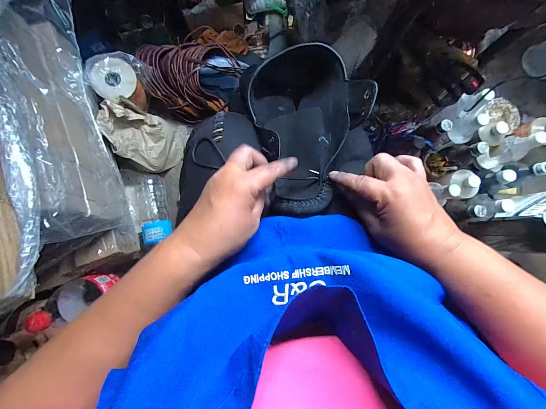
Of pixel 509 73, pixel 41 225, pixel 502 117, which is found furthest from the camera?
pixel 509 73

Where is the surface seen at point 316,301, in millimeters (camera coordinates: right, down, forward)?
(33, 74, 195)

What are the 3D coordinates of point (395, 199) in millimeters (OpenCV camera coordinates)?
(117, -5, 246)

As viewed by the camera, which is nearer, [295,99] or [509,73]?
[295,99]

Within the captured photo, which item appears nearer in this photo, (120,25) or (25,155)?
(25,155)

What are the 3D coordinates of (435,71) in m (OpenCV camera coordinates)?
(0.296, -0.243, 0.467)

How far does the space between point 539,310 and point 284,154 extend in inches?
11.49

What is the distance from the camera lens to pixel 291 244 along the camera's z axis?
29.7 cm

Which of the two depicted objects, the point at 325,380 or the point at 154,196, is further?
the point at 154,196

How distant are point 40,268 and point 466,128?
1005 mm

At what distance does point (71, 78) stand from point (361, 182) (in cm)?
55.8

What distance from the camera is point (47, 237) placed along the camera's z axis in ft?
1.087

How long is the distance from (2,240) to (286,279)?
34.7 centimetres

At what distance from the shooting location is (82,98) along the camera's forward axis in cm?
49.0

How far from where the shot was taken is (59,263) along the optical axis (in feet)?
1.646

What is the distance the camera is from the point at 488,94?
61.6 centimetres

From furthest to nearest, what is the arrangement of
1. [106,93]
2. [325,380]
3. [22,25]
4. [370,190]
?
[106,93] > [22,25] > [370,190] > [325,380]

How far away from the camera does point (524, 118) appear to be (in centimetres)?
82.5

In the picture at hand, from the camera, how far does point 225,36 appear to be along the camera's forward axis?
735 millimetres

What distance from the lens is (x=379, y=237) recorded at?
10.94 inches

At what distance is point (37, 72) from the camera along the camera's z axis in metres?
0.444

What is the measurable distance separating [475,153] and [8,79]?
0.879 meters

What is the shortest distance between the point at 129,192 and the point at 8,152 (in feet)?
1.384
